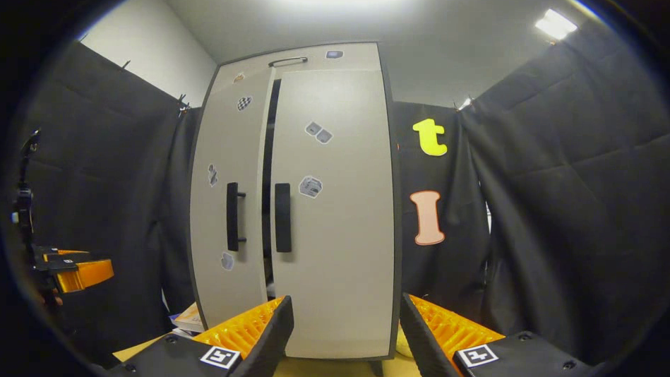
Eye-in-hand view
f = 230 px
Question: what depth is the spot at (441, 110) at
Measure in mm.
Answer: Approximately 1310 mm.

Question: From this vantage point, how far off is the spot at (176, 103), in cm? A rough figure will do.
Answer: Roughly 106 cm.

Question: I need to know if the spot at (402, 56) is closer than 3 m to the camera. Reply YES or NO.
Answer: YES

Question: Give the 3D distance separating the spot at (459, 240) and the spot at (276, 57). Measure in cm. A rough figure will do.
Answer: The distance is about 124 cm.

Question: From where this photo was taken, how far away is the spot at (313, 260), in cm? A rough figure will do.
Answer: About 40 cm.

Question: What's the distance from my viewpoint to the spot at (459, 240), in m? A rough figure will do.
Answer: Approximately 1.04 m.

